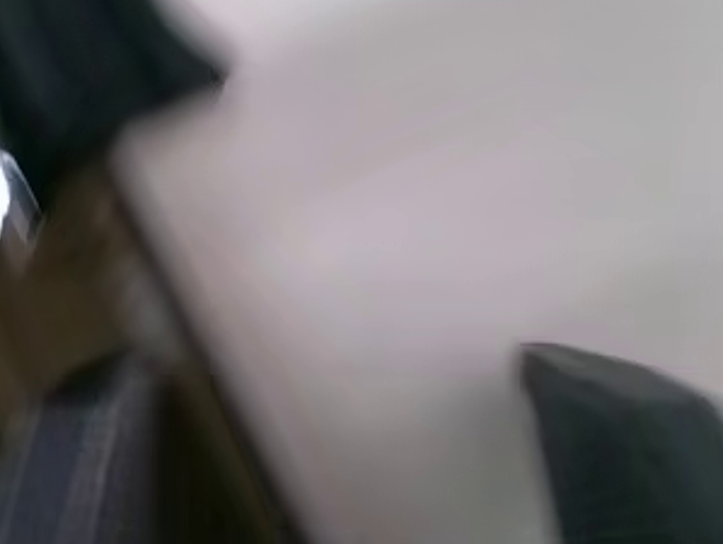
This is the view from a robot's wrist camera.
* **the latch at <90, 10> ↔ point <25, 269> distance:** 3 centimeters.
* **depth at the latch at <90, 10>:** 11 centimeters.
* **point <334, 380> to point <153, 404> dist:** 2 centimeters.
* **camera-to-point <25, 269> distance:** 11 centimeters.
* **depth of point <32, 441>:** 8 centimeters.
